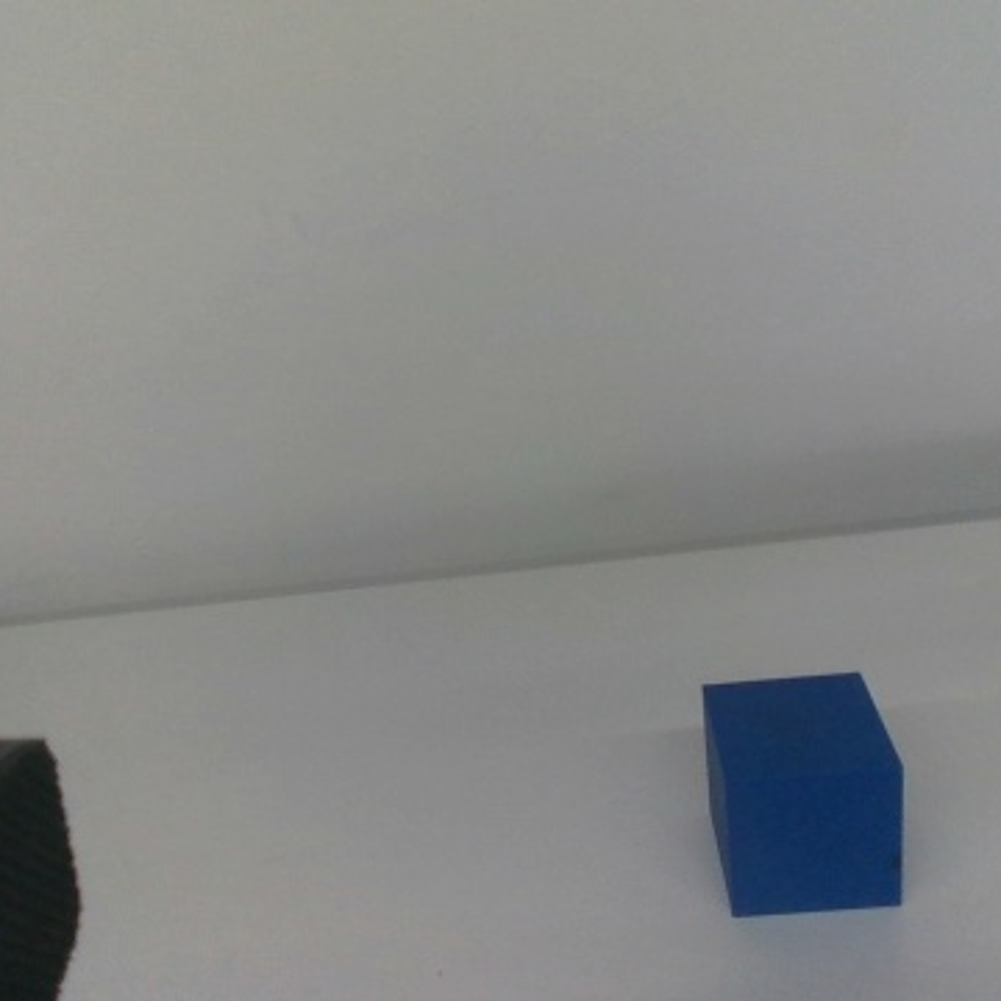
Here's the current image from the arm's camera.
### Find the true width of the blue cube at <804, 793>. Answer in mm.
~52 millimeters

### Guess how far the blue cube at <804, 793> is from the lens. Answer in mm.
~353 millimeters

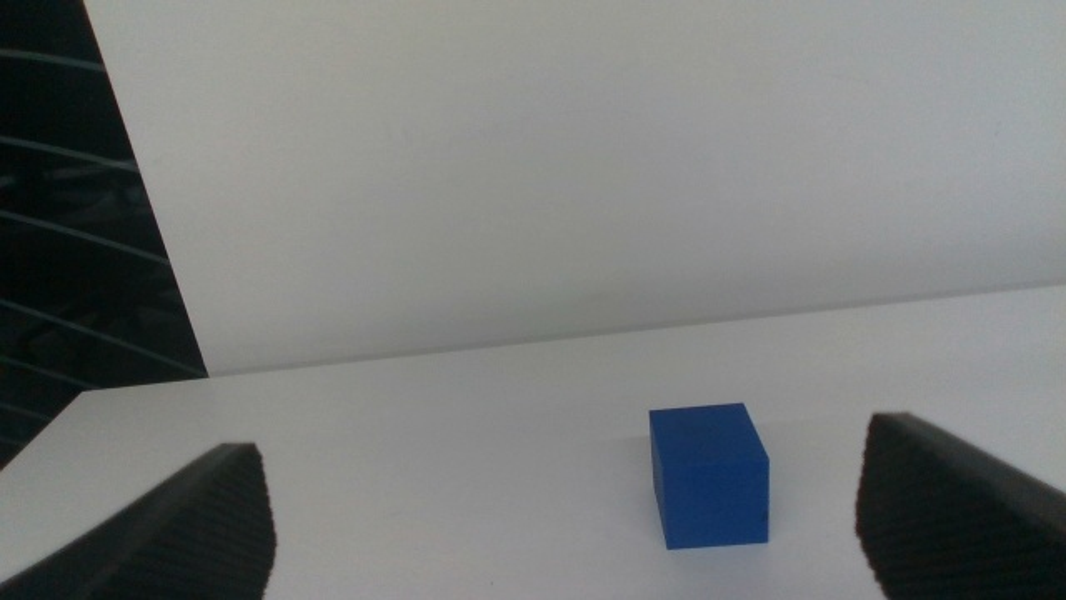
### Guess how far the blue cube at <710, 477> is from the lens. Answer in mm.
~353 millimeters

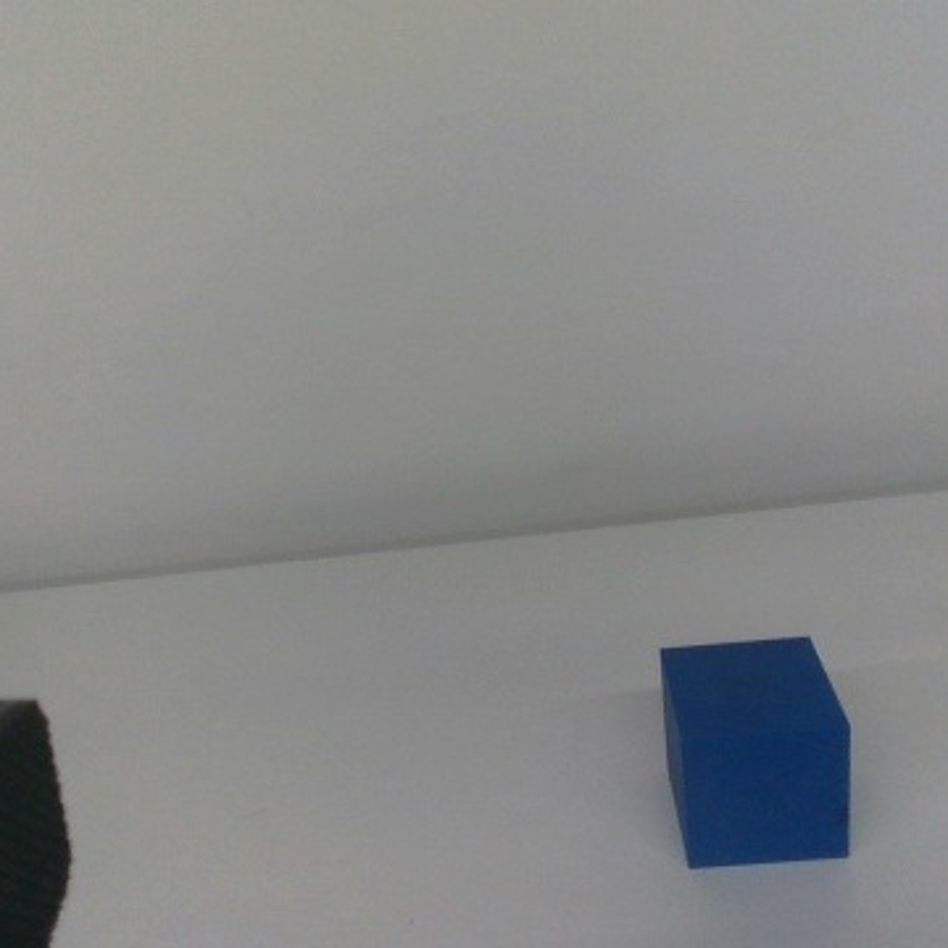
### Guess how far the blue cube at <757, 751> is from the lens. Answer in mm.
~353 millimeters

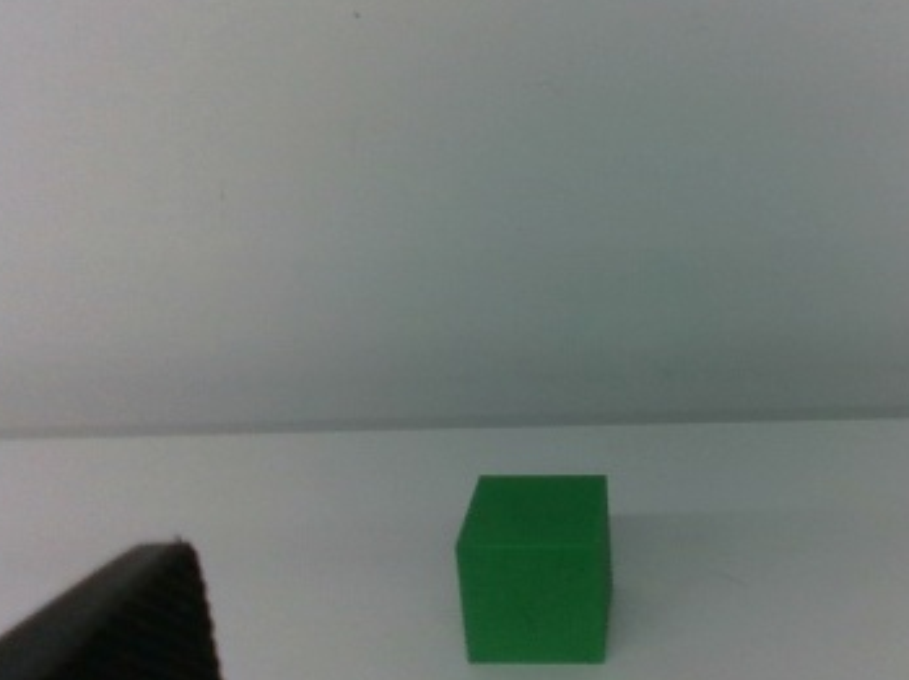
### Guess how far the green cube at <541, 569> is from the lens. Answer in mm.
~414 millimeters

